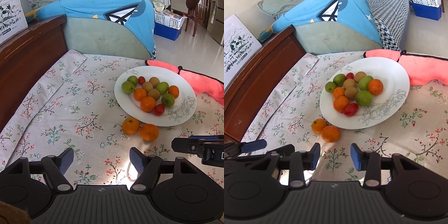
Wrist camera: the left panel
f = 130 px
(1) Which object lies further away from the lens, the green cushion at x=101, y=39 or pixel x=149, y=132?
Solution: the green cushion at x=101, y=39
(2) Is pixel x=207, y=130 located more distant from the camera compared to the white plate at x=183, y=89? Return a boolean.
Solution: false
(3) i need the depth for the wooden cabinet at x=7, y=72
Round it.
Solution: 20 centimeters
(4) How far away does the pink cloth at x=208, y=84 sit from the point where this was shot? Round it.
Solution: 28 centimeters
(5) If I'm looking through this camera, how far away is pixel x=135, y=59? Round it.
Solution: 42 centimeters
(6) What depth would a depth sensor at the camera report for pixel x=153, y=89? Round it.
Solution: 28 centimeters
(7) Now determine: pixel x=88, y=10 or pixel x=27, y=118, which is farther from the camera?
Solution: pixel x=88, y=10
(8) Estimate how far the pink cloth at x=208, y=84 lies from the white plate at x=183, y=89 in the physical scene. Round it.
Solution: 9 centimeters
